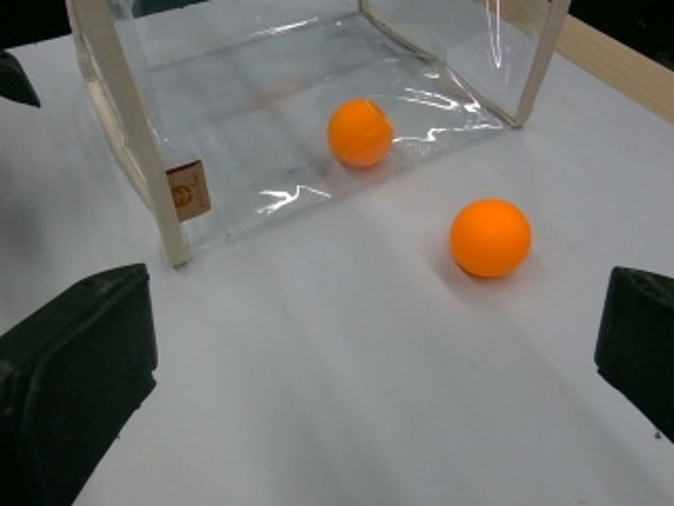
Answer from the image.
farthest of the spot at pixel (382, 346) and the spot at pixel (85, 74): the spot at pixel (85, 74)
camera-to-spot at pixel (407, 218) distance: 268 mm
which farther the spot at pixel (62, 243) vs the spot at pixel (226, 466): the spot at pixel (62, 243)
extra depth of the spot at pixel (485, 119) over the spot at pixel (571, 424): 124 mm
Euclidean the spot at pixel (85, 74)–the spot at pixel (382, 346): 304 mm
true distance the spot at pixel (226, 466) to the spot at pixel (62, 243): 160 mm
